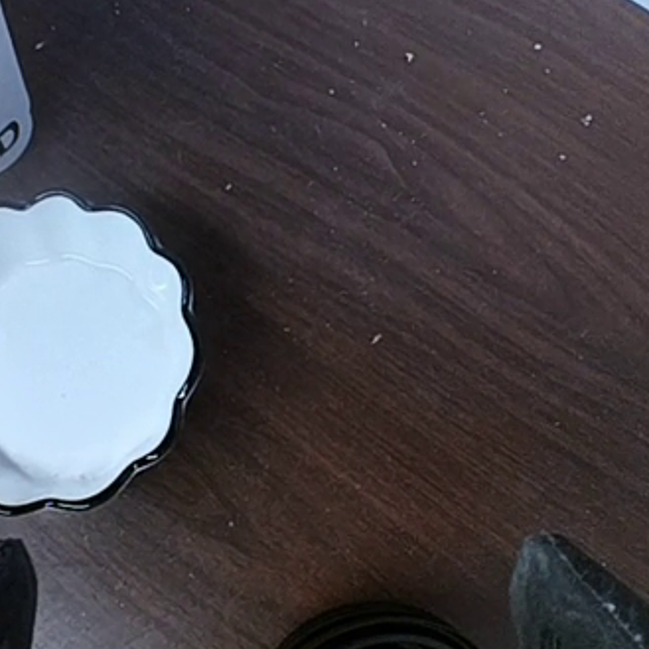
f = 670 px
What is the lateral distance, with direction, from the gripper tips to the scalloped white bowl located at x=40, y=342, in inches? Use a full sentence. The arm's lateral step to align the jaws with the scalloped white bowl located at x=40, y=342 is 4.1 inches left.
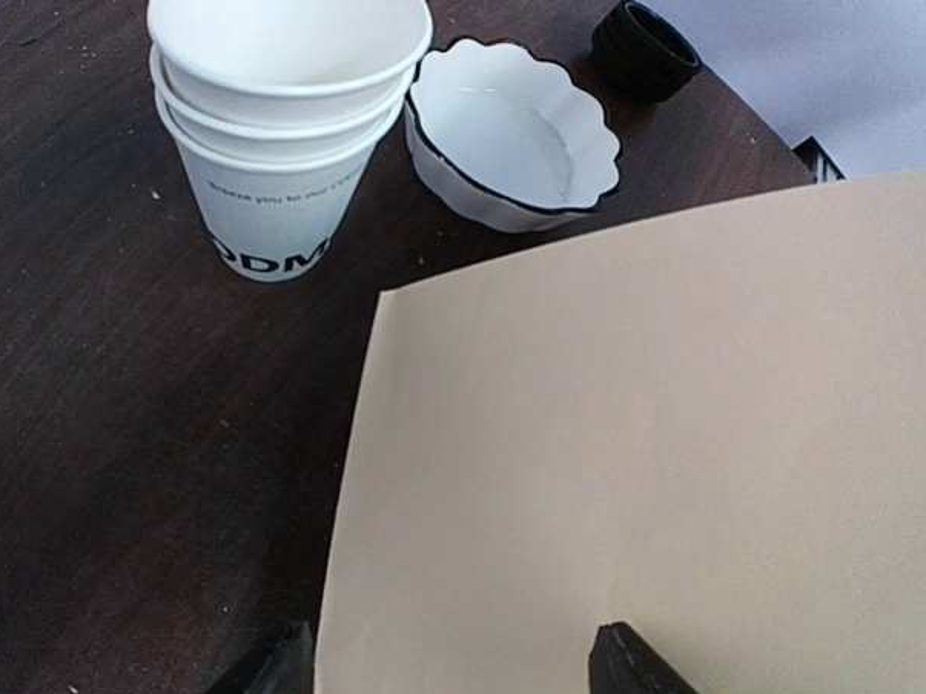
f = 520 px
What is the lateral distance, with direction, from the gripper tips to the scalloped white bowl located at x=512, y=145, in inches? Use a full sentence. The arm's lateral step to align the jaws with the scalloped white bowl located at x=512, y=145 is 1.5 inches right.
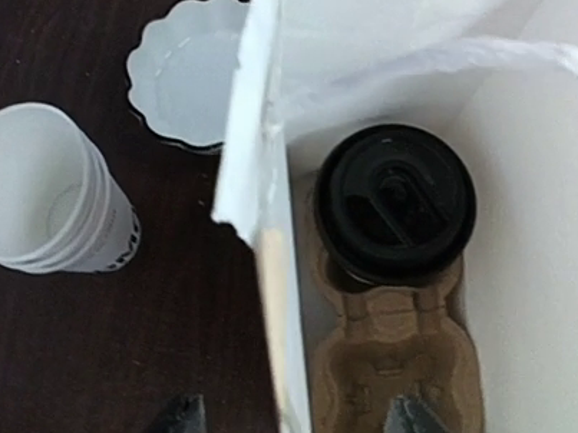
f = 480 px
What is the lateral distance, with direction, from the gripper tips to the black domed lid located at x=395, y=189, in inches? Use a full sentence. The arm's lateral step to align the jaws with the black domed lid located at x=395, y=189 is 2.0 inches right.
